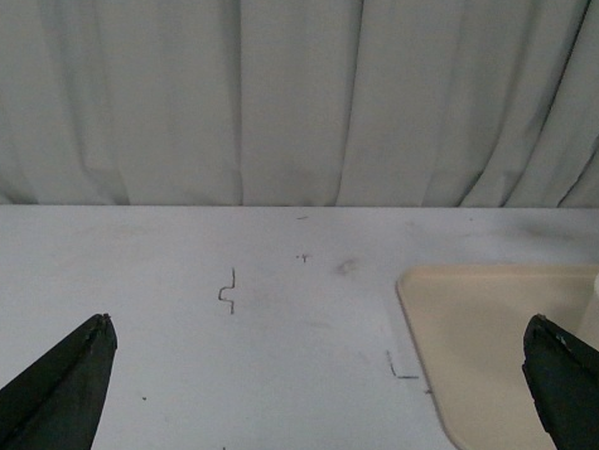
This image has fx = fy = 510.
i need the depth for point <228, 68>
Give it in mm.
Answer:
502mm
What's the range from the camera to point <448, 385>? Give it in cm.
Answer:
40.7cm
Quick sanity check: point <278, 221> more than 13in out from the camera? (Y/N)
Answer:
Y
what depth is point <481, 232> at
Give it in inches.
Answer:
24.0in
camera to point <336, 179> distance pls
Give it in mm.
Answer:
601mm
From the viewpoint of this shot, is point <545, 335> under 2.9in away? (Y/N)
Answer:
N
